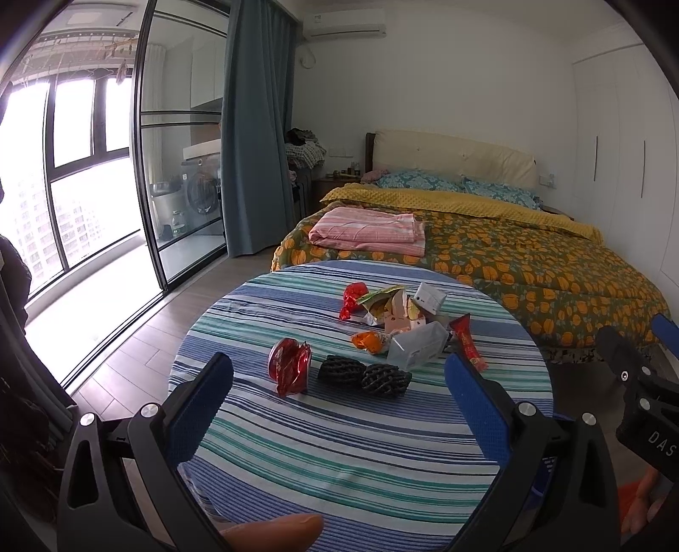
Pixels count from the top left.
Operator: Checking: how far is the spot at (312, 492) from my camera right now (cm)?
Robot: 20.9 cm.
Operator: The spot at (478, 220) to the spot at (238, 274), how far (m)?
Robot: 1.542 m.
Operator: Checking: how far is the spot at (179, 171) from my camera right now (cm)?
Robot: 228.2 cm.
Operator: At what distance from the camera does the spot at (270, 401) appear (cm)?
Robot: 32.2 cm.
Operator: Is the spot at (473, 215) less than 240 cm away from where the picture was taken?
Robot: Yep.
